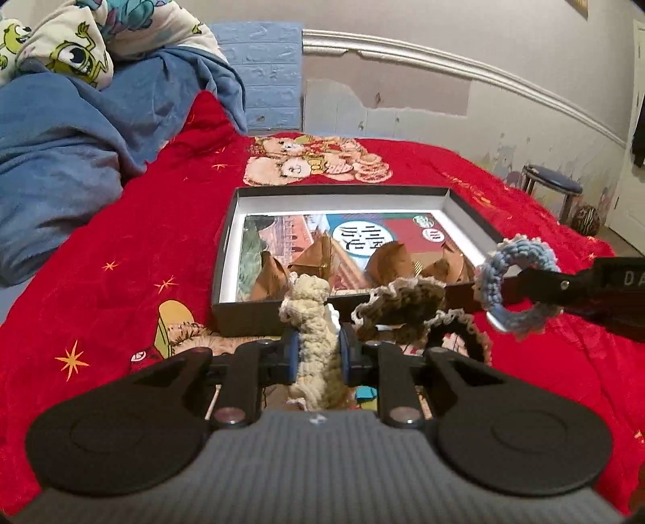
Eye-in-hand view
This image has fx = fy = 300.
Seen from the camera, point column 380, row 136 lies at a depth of 108.4 cm.
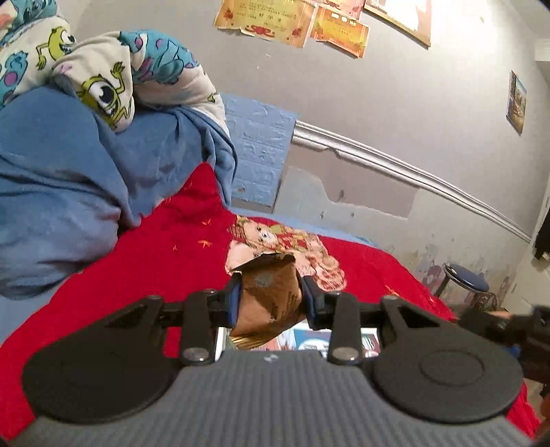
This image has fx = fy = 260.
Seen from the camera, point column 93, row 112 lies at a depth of 38.3 cm.
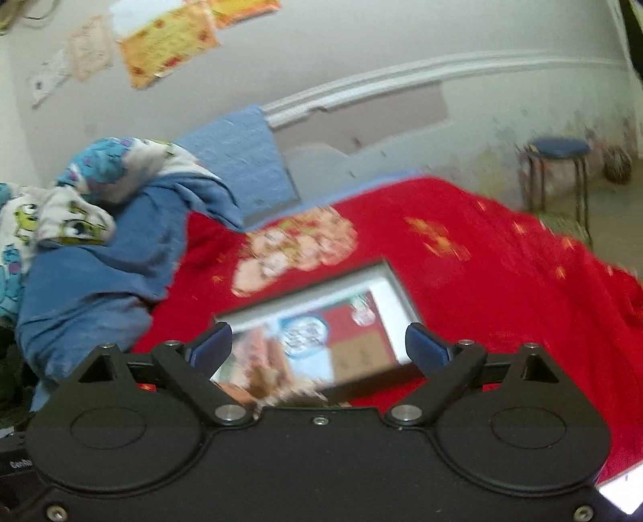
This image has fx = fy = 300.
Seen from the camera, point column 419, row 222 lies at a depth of 61.7 cm.
